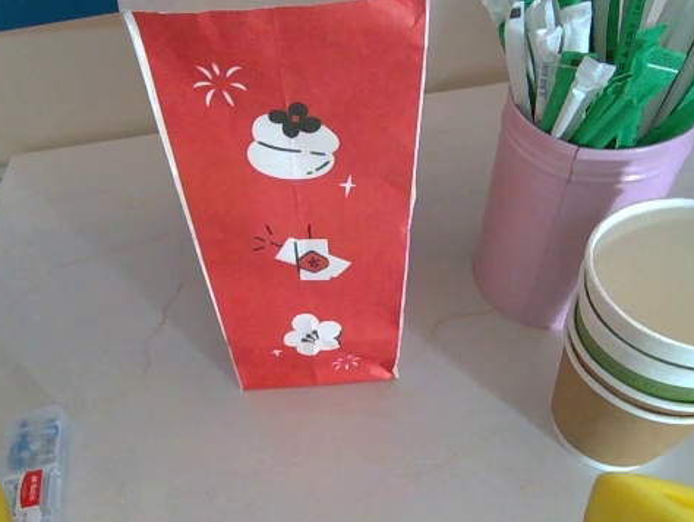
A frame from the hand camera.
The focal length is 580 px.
Which sideways direction, left or right, would bring the gripper nearer to the cup as the camera sees it? Right.
If this picture were projected onto a translucent screen, which side would the cup be on for someone watching from behind it: right or left? Left.
